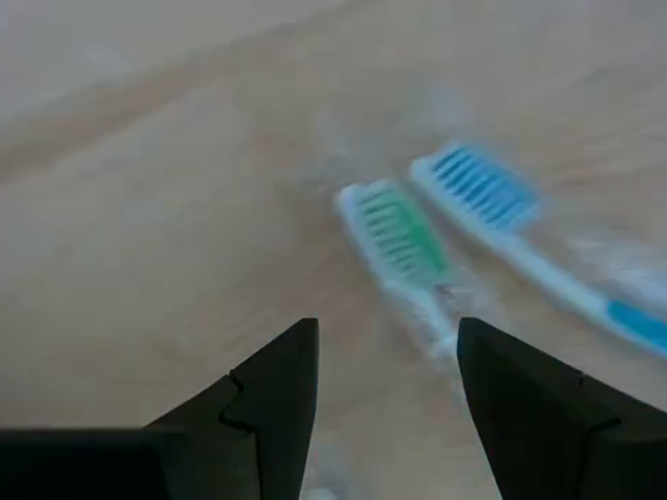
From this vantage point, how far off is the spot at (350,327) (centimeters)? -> 12.5 centimeters
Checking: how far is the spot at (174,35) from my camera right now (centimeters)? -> 10.8 centimeters
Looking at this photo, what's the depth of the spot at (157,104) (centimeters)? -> 11.0 centimeters
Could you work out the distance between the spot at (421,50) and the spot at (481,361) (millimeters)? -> 77 millimeters
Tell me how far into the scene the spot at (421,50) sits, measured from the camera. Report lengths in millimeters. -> 113 millimeters
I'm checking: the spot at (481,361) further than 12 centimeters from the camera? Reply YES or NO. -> NO
